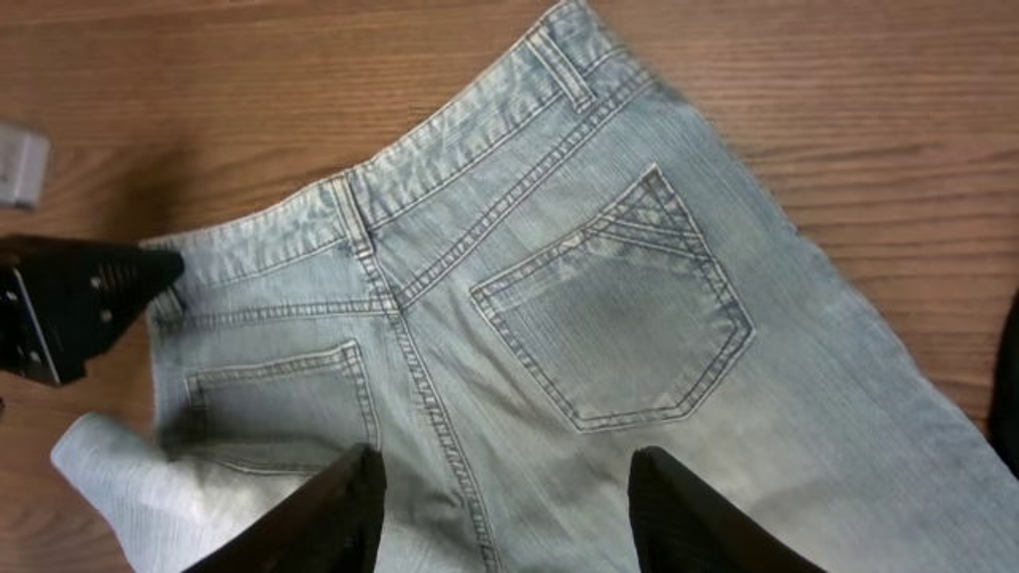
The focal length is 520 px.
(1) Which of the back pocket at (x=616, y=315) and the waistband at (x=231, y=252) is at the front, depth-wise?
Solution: back pocket
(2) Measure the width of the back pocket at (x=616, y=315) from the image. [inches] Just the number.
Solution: 4.9
